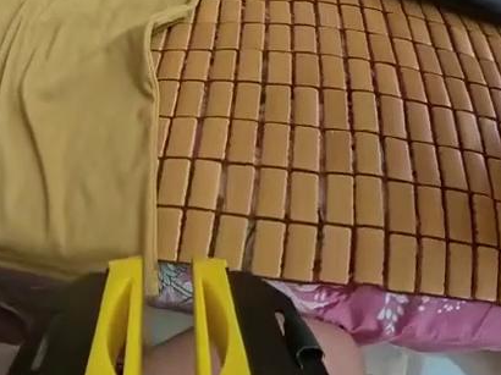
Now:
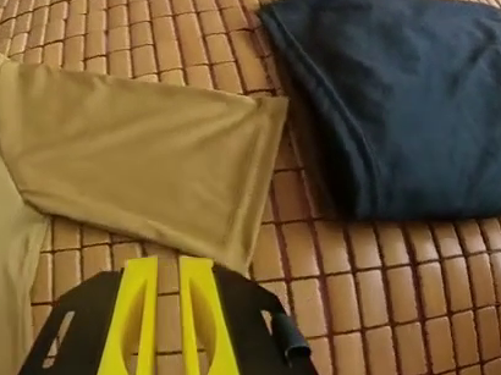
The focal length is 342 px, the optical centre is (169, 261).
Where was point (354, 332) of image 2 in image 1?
[411, 43]
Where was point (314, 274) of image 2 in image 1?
[382, 11]
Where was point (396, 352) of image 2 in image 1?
[442, 64]
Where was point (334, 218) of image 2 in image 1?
out of view
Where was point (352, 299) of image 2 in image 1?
[408, 28]
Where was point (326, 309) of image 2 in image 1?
[390, 27]
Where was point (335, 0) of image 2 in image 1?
out of view
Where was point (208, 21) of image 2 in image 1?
out of view
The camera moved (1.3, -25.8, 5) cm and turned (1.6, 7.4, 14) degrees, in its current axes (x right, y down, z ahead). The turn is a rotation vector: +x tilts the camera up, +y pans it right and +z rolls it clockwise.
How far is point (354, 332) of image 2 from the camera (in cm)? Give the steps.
Match in image 1: (411, 43)
Lens distortion: too large to triangulate
Estimated depth: about 18.6 cm
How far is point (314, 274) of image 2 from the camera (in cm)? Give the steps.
Match in image 1: (382, 11)
Lens distortion: too large to triangulate
Estimated depth: about 19.6 cm
